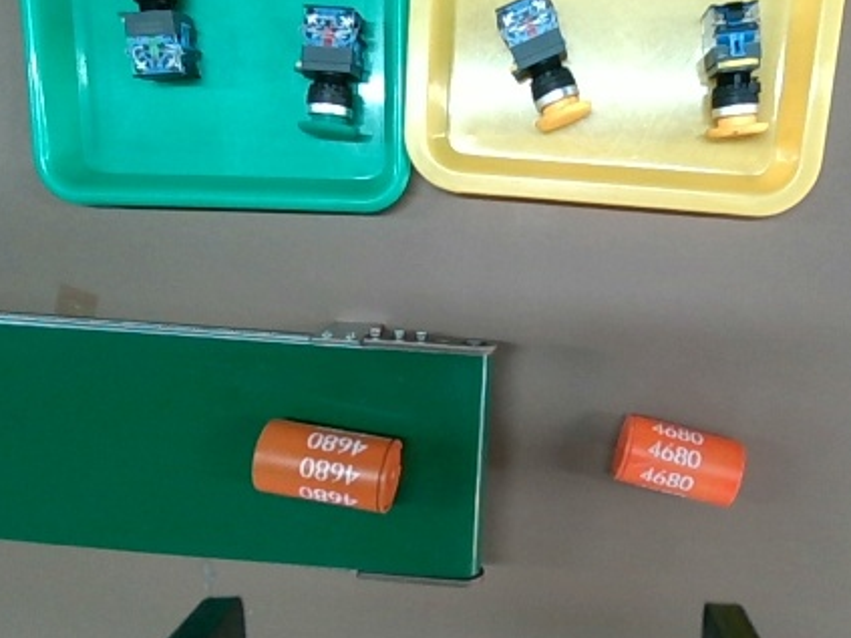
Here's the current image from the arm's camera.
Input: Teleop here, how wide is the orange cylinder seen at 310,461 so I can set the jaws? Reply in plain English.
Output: In reality, the orange cylinder seen at 310,461 is 5 centimeters wide.
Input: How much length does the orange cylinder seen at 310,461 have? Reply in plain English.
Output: At its longest, the orange cylinder seen at 310,461 measures roughly 9 centimeters.
